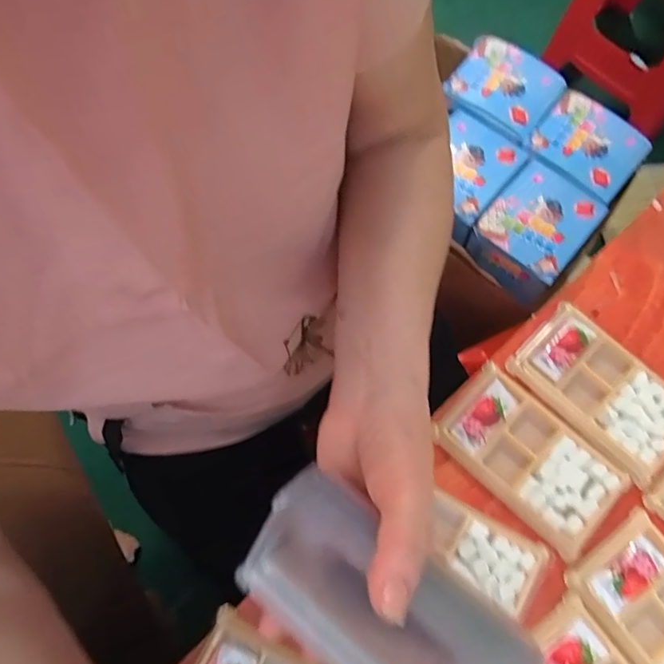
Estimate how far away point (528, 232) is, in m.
0.734
